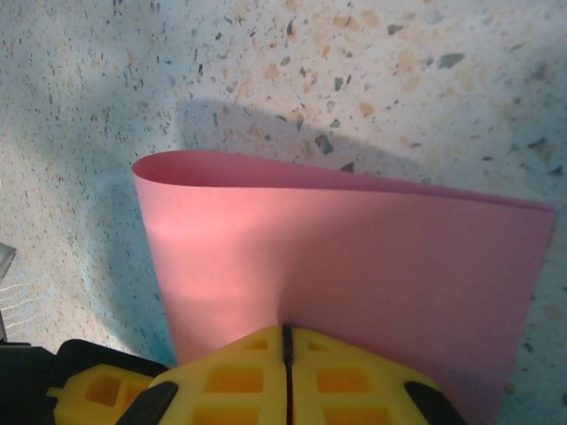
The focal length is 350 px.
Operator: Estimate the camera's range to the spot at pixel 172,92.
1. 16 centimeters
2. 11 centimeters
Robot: 2
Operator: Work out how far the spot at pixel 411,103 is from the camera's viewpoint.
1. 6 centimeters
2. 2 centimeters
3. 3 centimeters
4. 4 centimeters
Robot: 1
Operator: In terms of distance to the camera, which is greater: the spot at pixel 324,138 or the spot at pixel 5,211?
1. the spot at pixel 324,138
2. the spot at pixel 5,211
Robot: 2
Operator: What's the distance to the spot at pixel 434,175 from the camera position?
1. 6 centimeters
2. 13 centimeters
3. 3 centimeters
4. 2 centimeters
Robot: 1
